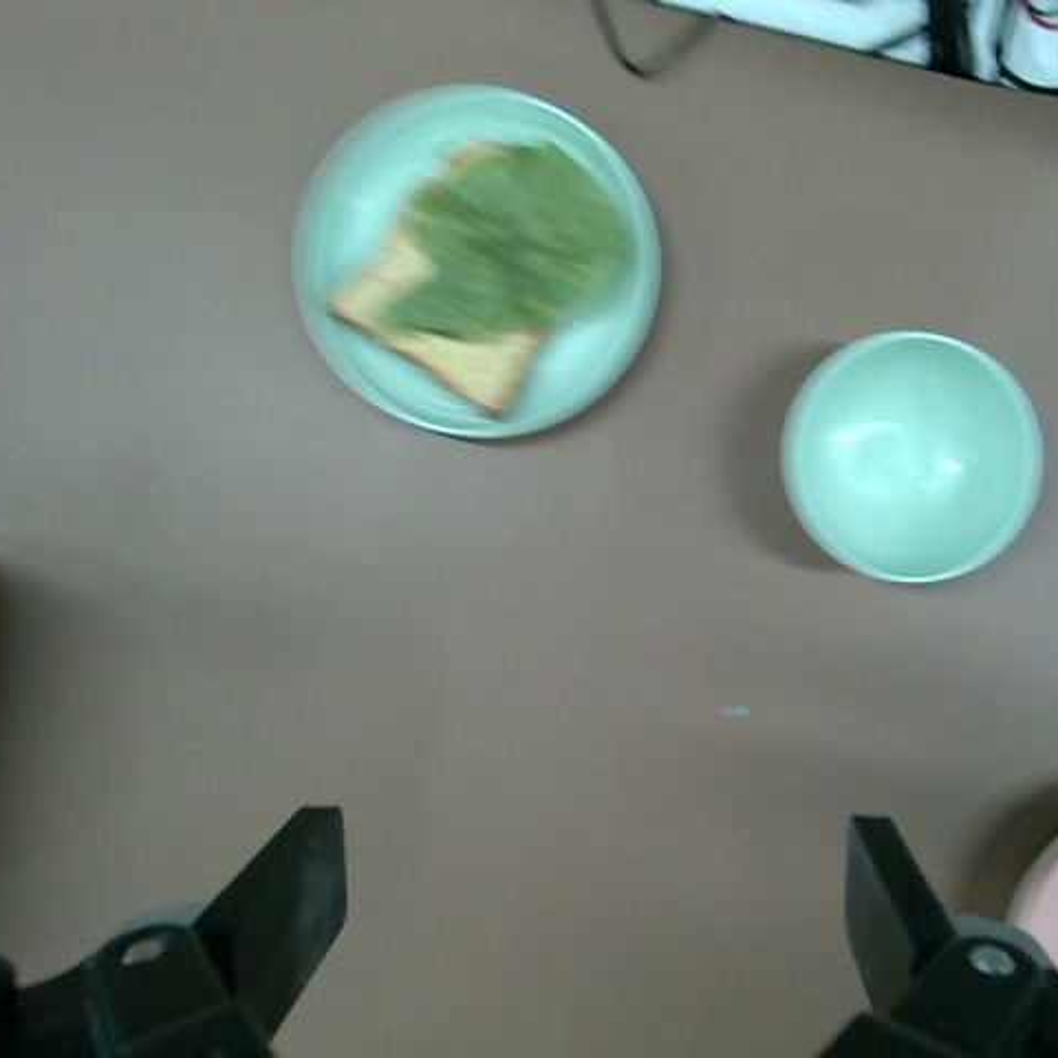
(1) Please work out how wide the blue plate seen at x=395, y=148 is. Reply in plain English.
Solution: It's about 8.6 in across.
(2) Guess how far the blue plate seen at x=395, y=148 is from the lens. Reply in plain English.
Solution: 19.6 in from the camera.
